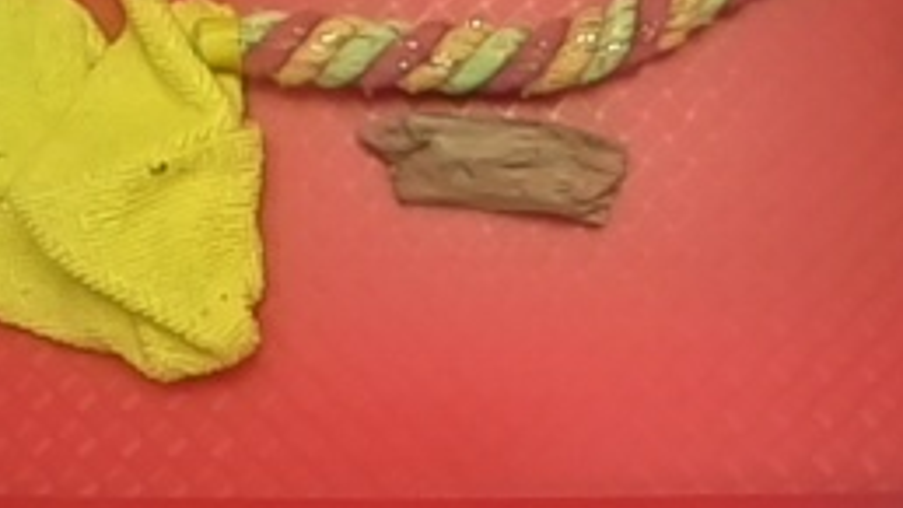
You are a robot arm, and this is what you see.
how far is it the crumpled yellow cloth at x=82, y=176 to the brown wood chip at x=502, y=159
0.103 m
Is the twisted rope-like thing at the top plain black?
No, it's multicoloured, with twisted strands of purplish pink, orange-yellow and pale green.
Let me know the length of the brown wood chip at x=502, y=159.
0.066 m
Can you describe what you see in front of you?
I see a red surface with a faint diamond-like texture. A folded, textured yellow piece lies at the left, and a colourful twisted rope-like item runs from it along the top. A small, flat, wrinkled brown piece sits just below the twisted item.
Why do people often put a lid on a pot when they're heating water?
A lid keeps the heat in, so the water boils faster.
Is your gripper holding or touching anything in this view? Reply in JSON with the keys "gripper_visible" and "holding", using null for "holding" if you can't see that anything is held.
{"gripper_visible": false, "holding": null}
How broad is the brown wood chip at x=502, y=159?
0.023 m
